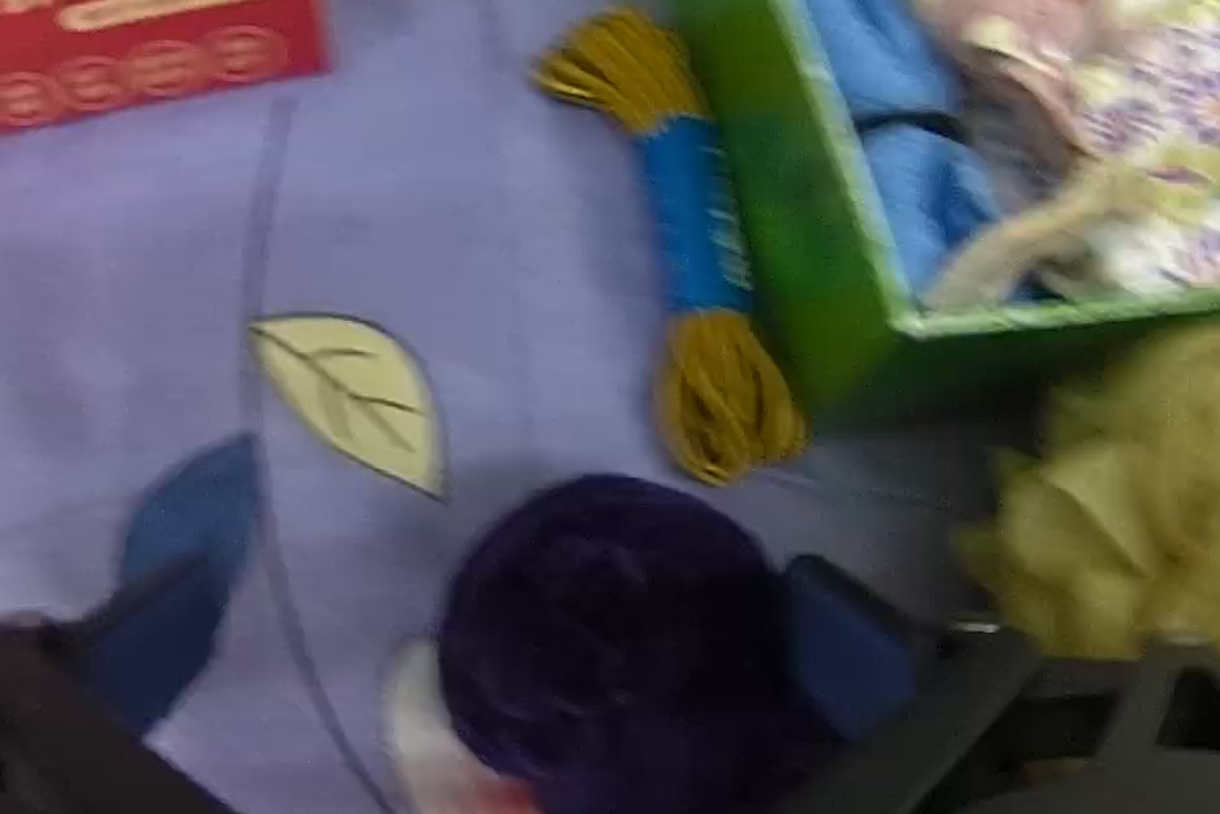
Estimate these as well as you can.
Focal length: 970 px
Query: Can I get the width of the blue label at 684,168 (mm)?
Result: Approximately 19 mm.
